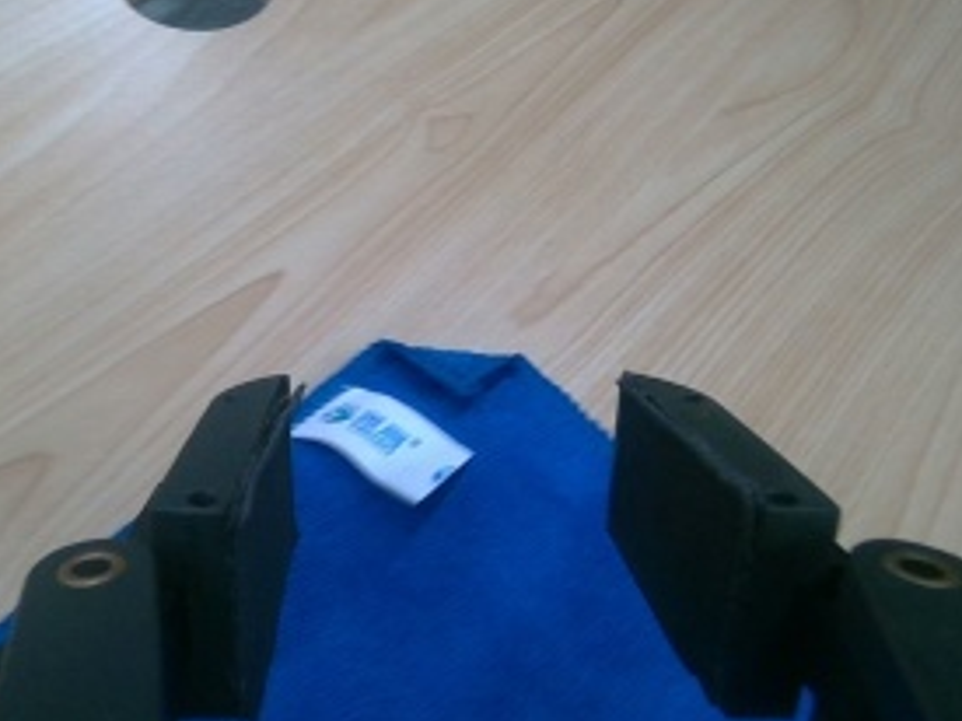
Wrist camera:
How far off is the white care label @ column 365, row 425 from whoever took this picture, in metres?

0.161

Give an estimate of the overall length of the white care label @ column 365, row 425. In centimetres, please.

3.0

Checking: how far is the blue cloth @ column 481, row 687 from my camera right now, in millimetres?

154

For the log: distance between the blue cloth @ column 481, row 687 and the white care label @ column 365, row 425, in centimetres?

5.8

